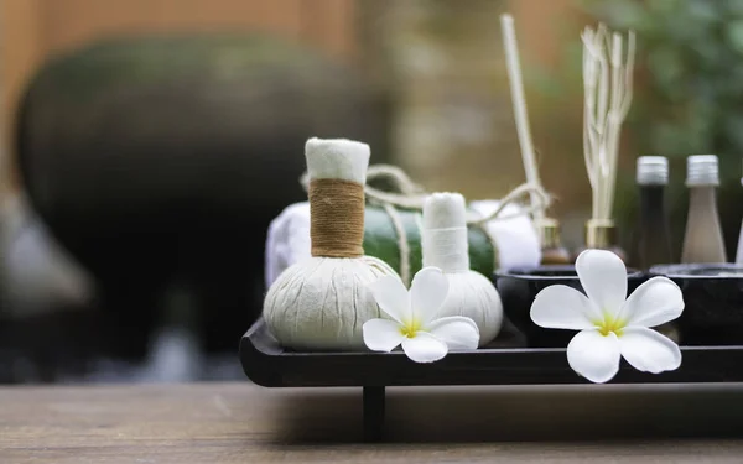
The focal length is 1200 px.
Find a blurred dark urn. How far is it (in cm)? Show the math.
Position in the image: (183, 165)
Opposite edges: (53, 232), (362, 76)
Size in the image = sqrt((362 - 53)^2 + (232 - 76)^2) = 346 px
Actual size: about 62.1 cm
Depth = focal length * actual size / size in the image = 1200 * 62.1 / 346 = 215.4 cm
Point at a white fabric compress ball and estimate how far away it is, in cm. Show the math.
Position in the image: (457, 265)
Opposite edges: (431, 194), (489, 342)
Size in the image = sqrt((489 - 431)^2 + (342 - 194)^2) = 159 px
Actual size: about 13.4 cm
Depth = focal length * actual size / size in the image = 1200 * 13.4 / 159 = 101.1 cm
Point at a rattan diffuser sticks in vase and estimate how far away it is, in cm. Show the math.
Position in the image: (528, 147)
Opposite edges: (503, 16), (552, 261)
Size in the image = sqrt((552 - 503)^2 + (261 - 16)^2) = 250 px
Actual size: about 25.4 cm
Depth = focal length * actual size / size in the image = 1200 * 25.4 / 250 = 121.9 cm
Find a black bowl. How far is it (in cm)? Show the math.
Position in the image: (528, 290)
Opposite edges: (503, 306), (647, 277)
Size in the image = sqrt((647 - 503)^2 + (306 - 277)^2) = 147 px
Actual size: about 12.1 cm
Depth = focal length * actual size / size in the image = 1200 * 12.1 / 147 = 98.8 cm
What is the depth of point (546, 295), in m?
0.949
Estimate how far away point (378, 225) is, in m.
1.146
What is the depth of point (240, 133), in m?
2.131
